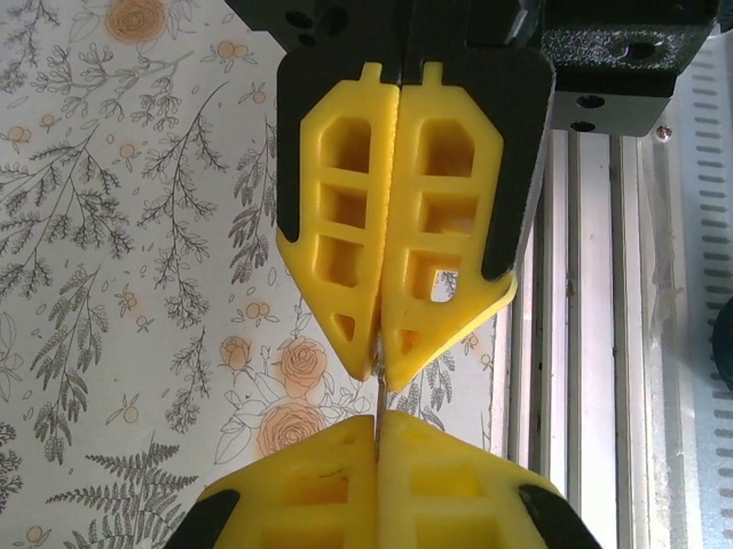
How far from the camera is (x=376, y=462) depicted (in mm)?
71

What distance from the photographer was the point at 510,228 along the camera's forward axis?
0.260 feet

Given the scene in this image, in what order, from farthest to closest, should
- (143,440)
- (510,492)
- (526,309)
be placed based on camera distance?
(526,309) > (143,440) > (510,492)

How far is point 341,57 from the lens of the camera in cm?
8.6

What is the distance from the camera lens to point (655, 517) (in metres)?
0.250

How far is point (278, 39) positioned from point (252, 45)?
21.7 centimetres

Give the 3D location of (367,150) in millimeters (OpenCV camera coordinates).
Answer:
(-1, -26, 92)

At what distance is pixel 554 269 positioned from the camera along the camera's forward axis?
0.277 m

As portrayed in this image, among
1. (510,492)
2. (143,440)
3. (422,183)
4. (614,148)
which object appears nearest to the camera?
(510,492)

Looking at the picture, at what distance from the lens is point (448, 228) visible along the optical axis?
0.304 feet

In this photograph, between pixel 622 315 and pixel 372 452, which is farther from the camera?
pixel 622 315

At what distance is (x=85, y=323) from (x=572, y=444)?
0.950 feet

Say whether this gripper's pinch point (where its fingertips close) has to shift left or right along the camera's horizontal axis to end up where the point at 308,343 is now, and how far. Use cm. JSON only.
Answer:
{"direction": "left", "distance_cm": 3.8}

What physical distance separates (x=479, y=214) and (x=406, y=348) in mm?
32

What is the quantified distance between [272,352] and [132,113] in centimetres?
17.9

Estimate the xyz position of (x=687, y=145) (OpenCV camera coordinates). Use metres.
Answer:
(0.216, -0.088, 0.300)

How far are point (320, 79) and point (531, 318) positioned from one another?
223mm

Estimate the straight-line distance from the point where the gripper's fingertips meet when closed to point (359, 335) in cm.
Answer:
2.2

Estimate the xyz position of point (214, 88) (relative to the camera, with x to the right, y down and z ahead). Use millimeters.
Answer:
(-102, -122, 290)

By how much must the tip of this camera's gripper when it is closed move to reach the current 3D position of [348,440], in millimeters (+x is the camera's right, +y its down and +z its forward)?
(-6, -4, -13)

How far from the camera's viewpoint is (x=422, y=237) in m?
0.086

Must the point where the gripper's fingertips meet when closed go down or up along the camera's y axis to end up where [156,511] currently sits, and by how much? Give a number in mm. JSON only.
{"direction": "down", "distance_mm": 93}

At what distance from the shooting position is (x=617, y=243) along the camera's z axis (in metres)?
0.283

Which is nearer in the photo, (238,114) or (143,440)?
(143,440)

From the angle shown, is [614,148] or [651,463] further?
[614,148]

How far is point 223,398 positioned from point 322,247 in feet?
0.612

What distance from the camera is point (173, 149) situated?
28.0 centimetres
